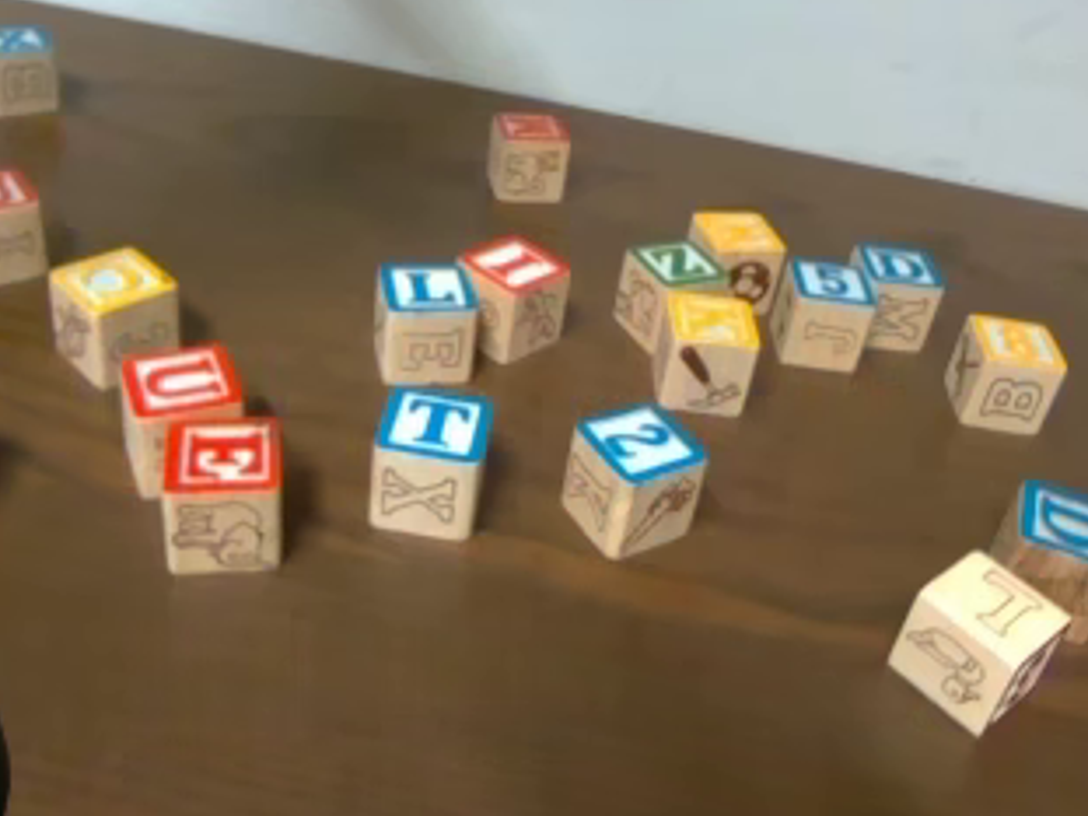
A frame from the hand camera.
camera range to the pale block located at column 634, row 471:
31.8 cm
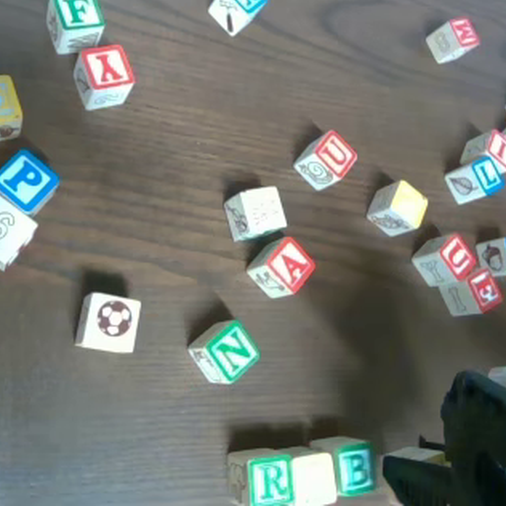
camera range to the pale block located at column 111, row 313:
30.5 cm
